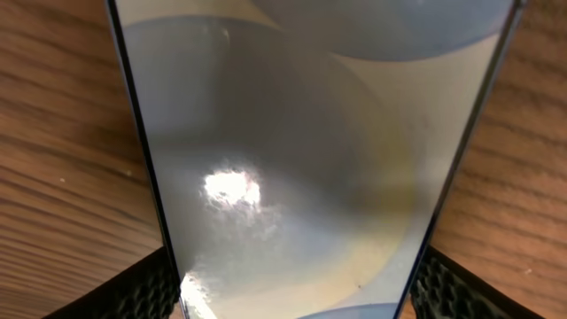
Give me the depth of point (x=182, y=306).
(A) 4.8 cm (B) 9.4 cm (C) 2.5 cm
(B) 9.4 cm
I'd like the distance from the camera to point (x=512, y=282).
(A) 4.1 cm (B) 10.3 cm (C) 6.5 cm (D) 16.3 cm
(B) 10.3 cm
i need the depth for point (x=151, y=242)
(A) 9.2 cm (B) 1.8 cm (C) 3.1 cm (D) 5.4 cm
(A) 9.2 cm
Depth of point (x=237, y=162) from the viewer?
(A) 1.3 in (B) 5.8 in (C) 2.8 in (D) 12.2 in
(C) 2.8 in
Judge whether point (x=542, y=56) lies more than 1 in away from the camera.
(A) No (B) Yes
(B) Yes
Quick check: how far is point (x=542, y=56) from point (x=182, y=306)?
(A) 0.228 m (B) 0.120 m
(B) 0.120 m
